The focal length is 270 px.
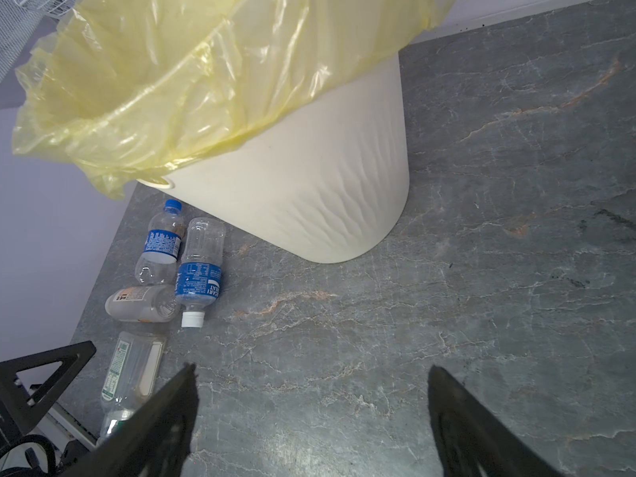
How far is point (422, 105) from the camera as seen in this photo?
15.64 inches

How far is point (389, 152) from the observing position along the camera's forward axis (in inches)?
9.46

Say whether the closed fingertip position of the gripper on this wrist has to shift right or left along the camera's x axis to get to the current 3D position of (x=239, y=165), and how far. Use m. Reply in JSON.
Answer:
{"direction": "left", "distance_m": 0.042}

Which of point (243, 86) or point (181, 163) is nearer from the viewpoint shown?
point (243, 86)

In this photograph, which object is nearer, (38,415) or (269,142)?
(269,142)

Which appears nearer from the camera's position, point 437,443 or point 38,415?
point 437,443

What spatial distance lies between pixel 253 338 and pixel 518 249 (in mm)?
350

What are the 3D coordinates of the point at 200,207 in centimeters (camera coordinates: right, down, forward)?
(-9.2, -2.3, 20.8)

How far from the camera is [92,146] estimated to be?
0.124m

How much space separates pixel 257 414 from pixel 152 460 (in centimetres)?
32.2

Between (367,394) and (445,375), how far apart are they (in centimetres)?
25.7

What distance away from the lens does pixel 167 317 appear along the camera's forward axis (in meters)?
0.453

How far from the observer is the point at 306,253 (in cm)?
32.7

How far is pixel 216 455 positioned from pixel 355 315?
0.257 metres

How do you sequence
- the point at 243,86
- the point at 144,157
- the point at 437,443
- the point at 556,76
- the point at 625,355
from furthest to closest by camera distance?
the point at 556,76, the point at 625,355, the point at 144,157, the point at 243,86, the point at 437,443

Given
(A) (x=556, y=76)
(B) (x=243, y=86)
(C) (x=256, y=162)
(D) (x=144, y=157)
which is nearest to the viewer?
(B) (x=243, y=86)

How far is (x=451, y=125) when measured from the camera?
369 mm

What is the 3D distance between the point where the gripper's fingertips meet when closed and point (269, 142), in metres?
0.112

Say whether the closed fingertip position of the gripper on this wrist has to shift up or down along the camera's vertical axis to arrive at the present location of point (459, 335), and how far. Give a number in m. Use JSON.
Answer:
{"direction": "down", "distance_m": 0.049}

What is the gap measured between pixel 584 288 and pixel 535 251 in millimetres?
48

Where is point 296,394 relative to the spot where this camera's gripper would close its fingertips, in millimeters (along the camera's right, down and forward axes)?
(-24, 137, 248)

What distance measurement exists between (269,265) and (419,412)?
0.262m

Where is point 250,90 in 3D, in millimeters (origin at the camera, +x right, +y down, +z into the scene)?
(-30, -61, 115)

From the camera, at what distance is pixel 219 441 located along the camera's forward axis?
0.368 m

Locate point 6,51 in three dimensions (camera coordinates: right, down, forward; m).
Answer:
(-0.491, -0.275, 0.400)

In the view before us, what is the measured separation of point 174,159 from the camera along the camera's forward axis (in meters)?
0.136

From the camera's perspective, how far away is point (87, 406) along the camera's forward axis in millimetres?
499
